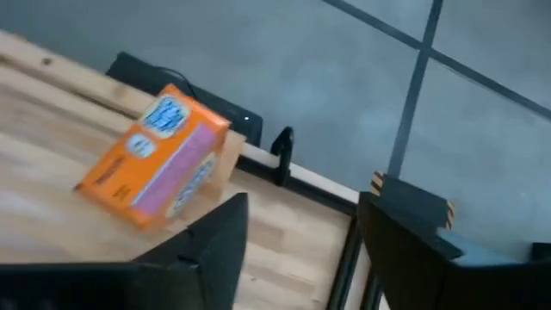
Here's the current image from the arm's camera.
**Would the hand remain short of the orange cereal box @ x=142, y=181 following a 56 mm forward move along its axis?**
No

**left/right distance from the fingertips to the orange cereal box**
77 mm left

